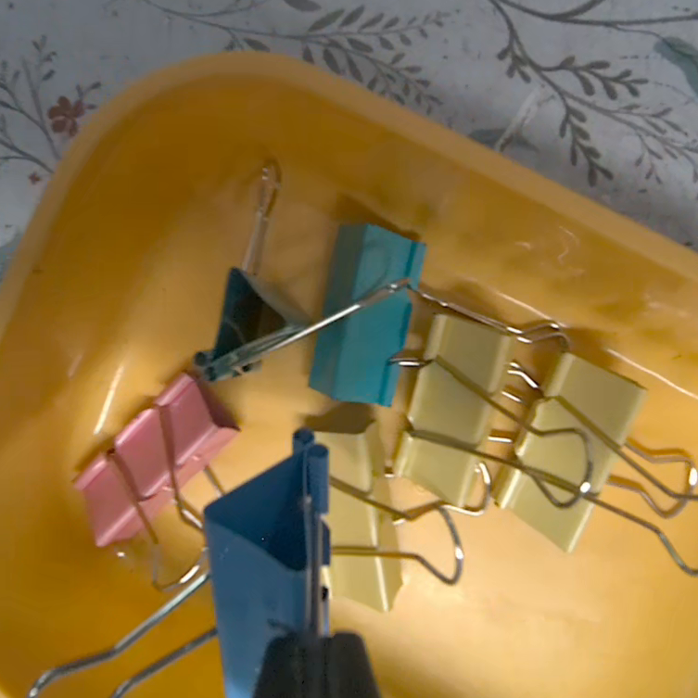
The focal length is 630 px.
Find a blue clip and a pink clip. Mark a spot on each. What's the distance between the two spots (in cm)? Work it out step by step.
Blue clip: pixel (377, 258), depth ≈ 18.8 cm
Pink clip: pixel (186, 427), depth ≈ 19.5 cm
Offset in the image plane ≈ 7.6 cm
Depth offset = 19.5 - 18.8 = 0.7 cm
Total distance = √(offset in the image plane² + depth offset²) = √(7.6² + 0.7²) = 7.6 cm
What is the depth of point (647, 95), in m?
0.202
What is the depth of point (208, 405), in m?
0.196
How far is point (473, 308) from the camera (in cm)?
20.2
